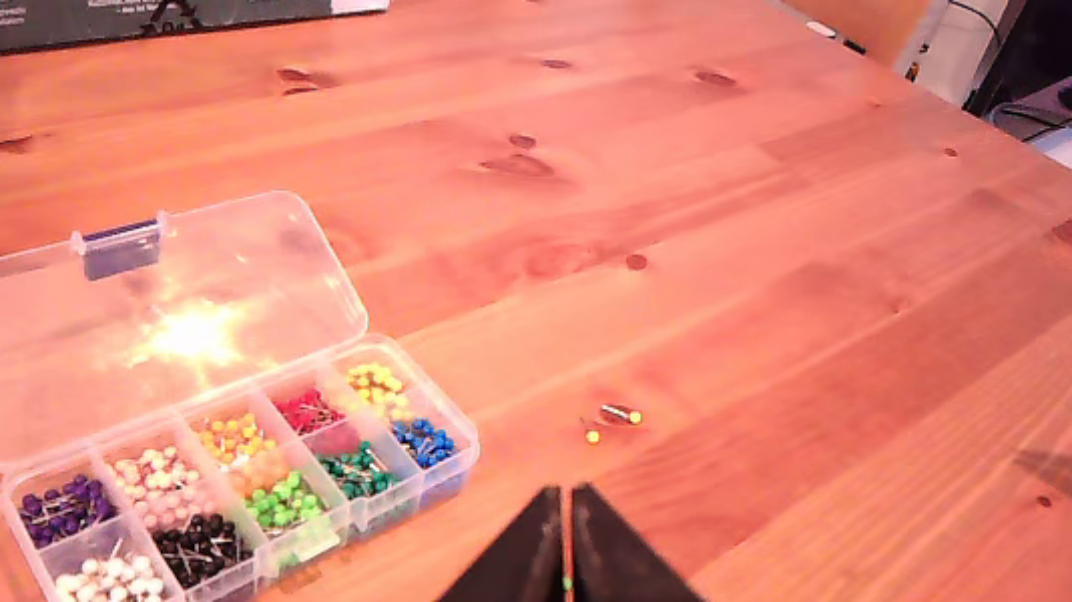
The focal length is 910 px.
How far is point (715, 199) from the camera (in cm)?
47.7
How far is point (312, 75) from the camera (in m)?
0.497
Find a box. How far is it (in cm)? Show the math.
Location: (87, 354)
Edge pixels: (3, 484), (360, 301)
Span in the image = √((360 - 3)² + (484 - 301)²) = 401 px
True span ≈ 12.6 cm
Distance = focal length × true span / span in the image = 910 × 12.6 / 401 = 28.6 cm
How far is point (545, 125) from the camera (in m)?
0.504
